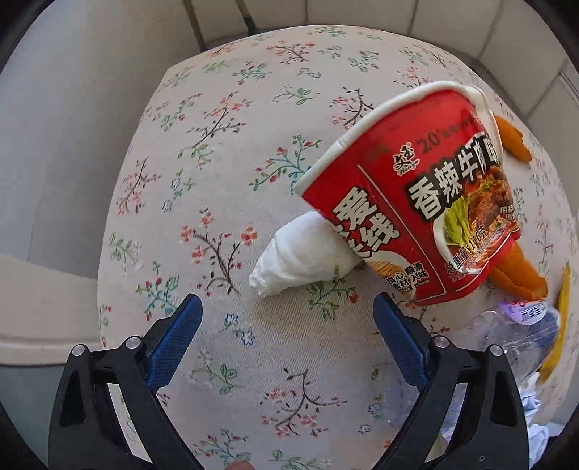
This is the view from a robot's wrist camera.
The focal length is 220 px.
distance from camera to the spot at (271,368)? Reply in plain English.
The spot at (271,368) sits 12 cm from the camera.

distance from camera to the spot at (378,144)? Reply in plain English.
The spot at (378,144) sits 7 cm from the camera.

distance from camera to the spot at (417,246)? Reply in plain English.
The spot at (417,246) sits 8 cm from the camera.

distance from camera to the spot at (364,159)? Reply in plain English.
The spot at (364,159) sits 8 cm from the camera.

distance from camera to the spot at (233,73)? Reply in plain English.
The spot at (233,73) sits 19 cm from the camera.

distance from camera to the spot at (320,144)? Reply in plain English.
The spot at (320,144) sits 15 cm from the camera.

